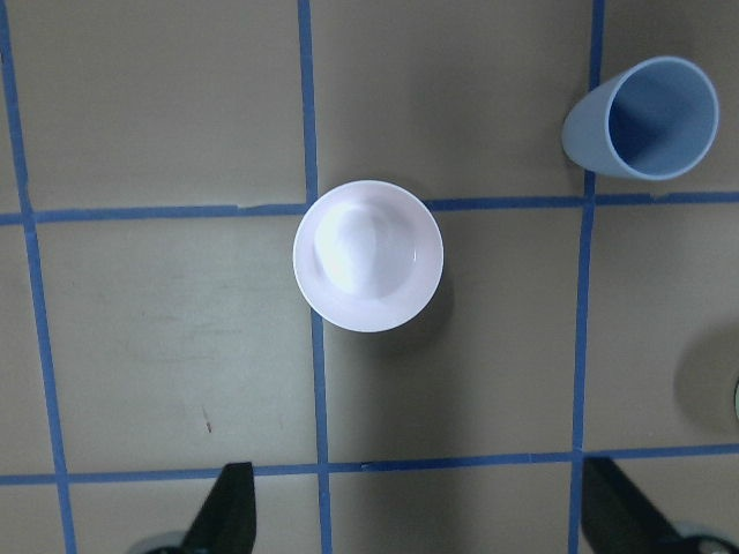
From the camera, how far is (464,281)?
0.48 meters

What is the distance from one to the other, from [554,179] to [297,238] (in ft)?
0.73

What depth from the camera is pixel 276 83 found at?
1.424 ft

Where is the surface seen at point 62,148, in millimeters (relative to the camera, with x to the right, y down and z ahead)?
(-257, -103, 438)

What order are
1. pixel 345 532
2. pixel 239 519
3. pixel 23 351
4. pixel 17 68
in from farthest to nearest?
pixel 345 532 > pixel 23 351 > pixel 17 68 > pixel 239 519

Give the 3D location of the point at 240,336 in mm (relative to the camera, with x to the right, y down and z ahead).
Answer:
(-123, 54, 479)

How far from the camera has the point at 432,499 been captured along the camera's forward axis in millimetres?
520

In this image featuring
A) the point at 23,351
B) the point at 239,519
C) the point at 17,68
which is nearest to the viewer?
the point at 239,519

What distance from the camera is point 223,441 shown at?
49.9 cm

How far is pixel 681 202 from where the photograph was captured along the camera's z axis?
0.47 metres

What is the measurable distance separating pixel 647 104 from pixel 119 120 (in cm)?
41.9

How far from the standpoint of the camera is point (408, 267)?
463 millimetres

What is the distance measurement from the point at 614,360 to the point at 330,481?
289 millimetres

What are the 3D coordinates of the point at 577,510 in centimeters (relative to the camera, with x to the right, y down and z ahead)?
(19.4, 23.0, 52.7)

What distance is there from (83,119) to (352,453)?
0.37m

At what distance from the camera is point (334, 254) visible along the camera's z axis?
0.46 meters

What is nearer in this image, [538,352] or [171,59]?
[171,59]

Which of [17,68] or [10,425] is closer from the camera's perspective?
[17,68]

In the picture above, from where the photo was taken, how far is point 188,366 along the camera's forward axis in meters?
0.48

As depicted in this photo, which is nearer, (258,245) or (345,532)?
(258,245)

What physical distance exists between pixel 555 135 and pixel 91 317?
1.404 feet

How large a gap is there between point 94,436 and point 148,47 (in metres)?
0.34

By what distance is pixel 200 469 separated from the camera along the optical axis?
503 mm
